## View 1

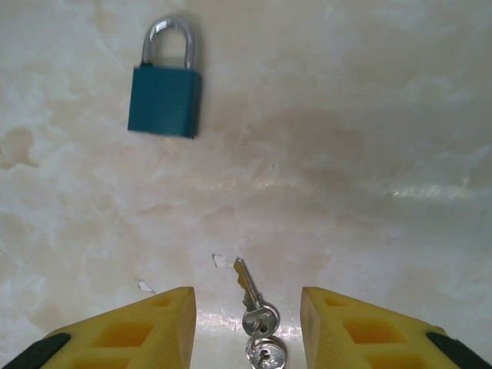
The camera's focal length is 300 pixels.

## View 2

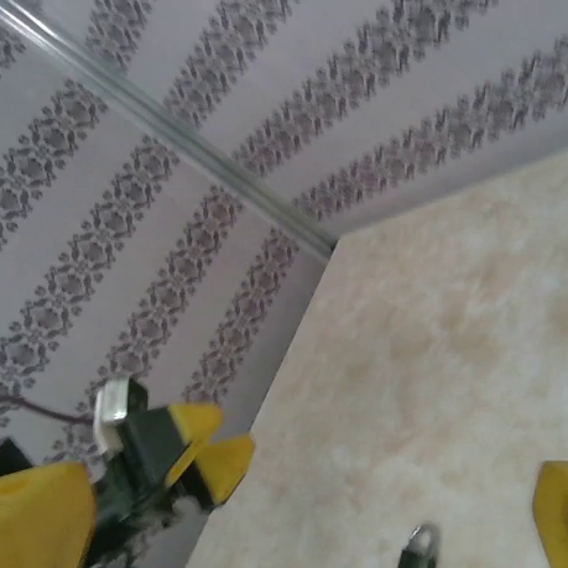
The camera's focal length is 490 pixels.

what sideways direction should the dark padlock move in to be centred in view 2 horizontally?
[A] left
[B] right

[A] left

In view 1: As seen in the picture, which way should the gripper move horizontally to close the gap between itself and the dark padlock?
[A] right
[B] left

[B] left

